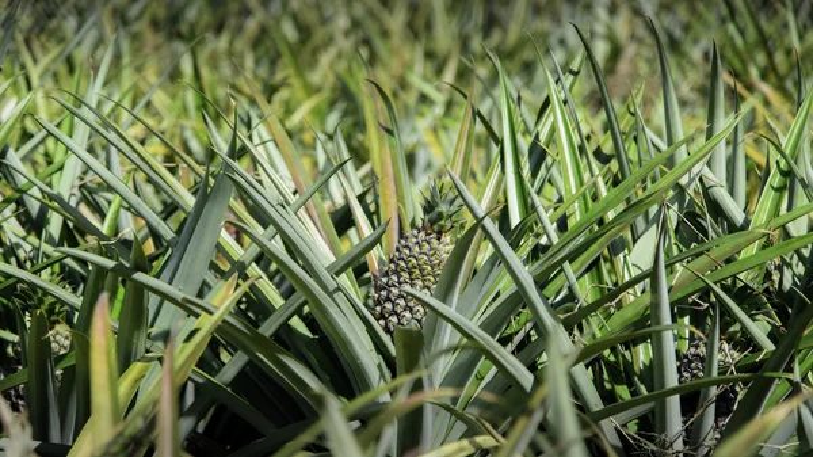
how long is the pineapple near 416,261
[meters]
0.26 metres.
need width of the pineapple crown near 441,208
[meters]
0.09 metres.
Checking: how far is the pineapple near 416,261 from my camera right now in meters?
2.22 metres.
